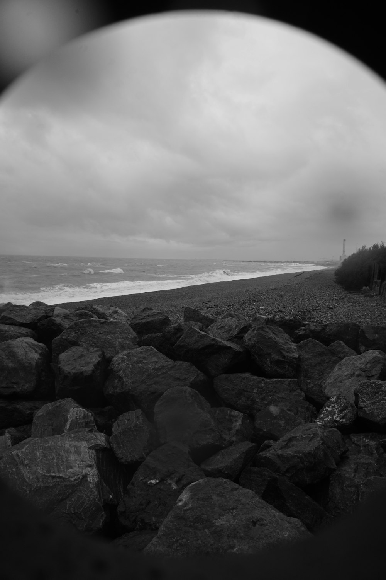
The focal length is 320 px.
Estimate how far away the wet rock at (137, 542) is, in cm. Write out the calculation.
Opposite edges: (112, 542), (153, 539)
Actual size ≈ 31.1 cm
Size in pixels = √((153 − 112)² + (542 − 539)²) = 41 px
Distance = focal length × actual size ÷ size in pixels = 320 × 31.1 ÷ 41 = 242.7 cm
